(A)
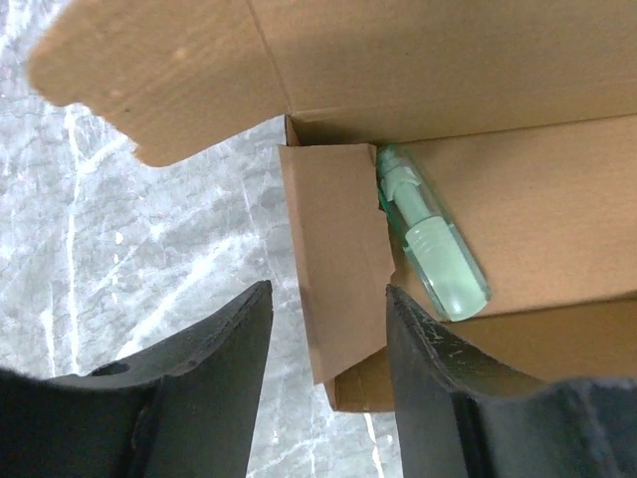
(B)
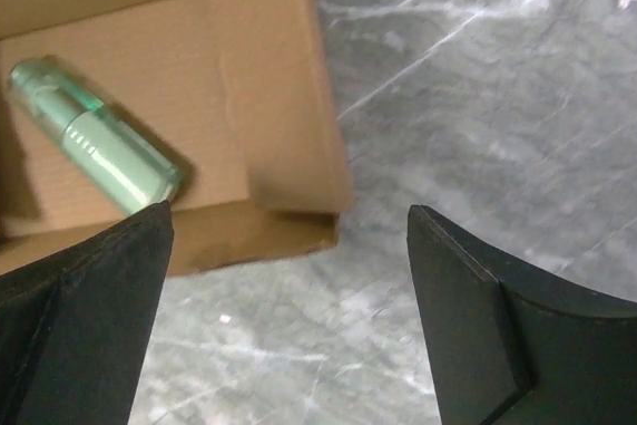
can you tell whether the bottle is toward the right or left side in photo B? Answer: Left
